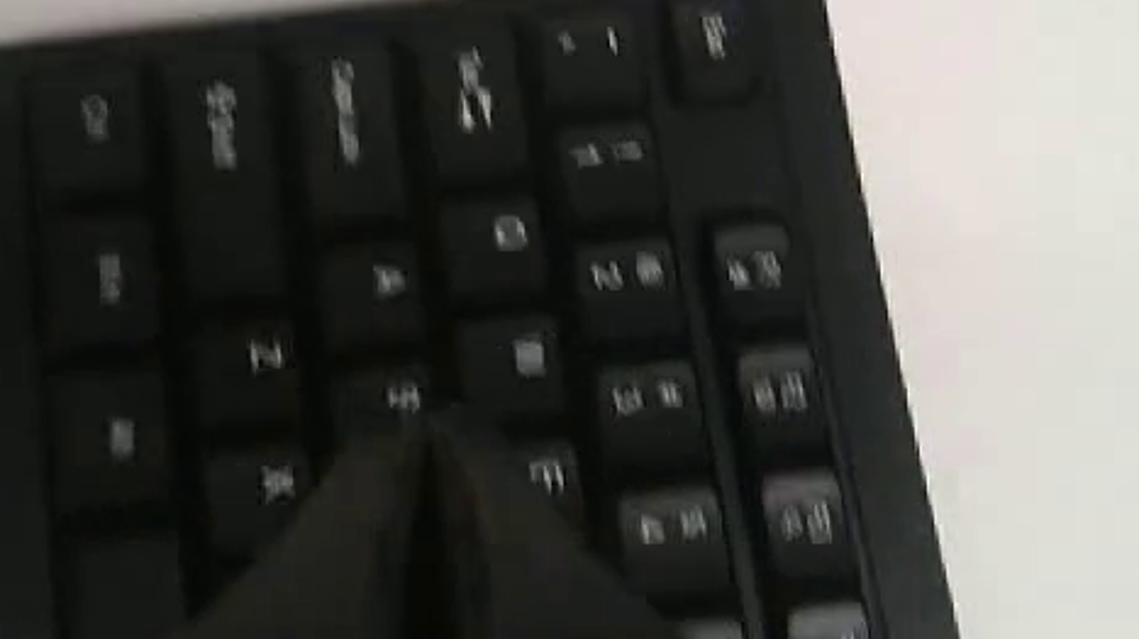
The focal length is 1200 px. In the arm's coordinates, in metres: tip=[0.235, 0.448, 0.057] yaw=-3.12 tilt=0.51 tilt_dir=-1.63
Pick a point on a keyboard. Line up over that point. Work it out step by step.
Keyboard: pixel (562, 208)
Going straight down, the gripper lands at: (391, 506)
Error right in the image ≈ 0.023 m
Error up in the image ≈ 0.045 m
Image right, in the arm's axes = (cos(yaw), sin(yaw)) = (cos(-3.12), sin(-3.12)) = (-1.000, -0.022)
Image up, in the arm's axes = (-sin(yaw), cos(yaw)) = (0.022, -1.000)
Move = error right · image right + error up · image up = 0.023 · (-1.000, -0.022) + 0.045 · (0.022, -1.000) = (-0.022, -0.046) m
Goal = tip + move = (0.235, 0.448) + (-0.022, -0.046) = (0.213, 0.402) m
Distance to move = √((-0.022)² + (-0.046)²) = 0.051 m
Already lined up (within 0.02 m)? 0.051 ≥ 0.02, so no
